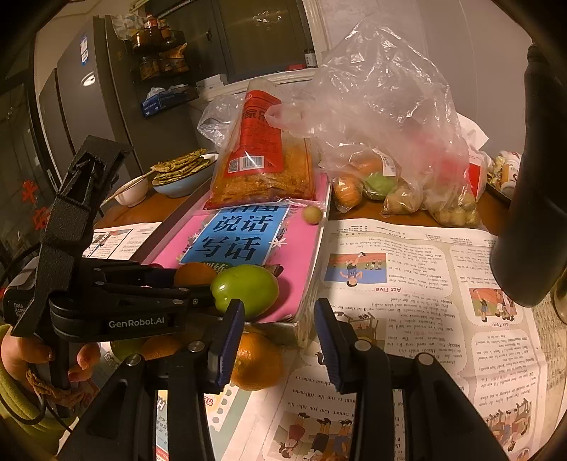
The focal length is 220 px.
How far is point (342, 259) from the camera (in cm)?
22.3
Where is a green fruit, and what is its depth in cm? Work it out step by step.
Location: (251, 284)
Endpoints: (215, 300), (277, 282)
Size in the image = √((277 − 215)² + (300 − 282)²) = 65 px
True size ≈ 4.9 cm
Distance = focal length × true size / size in the image = 220 × 4.9 / 65 = 16.6 cm
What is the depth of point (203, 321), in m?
0.152
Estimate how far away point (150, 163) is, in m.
0.898
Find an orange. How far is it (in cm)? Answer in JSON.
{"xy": [257, 370], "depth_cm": 12.0}
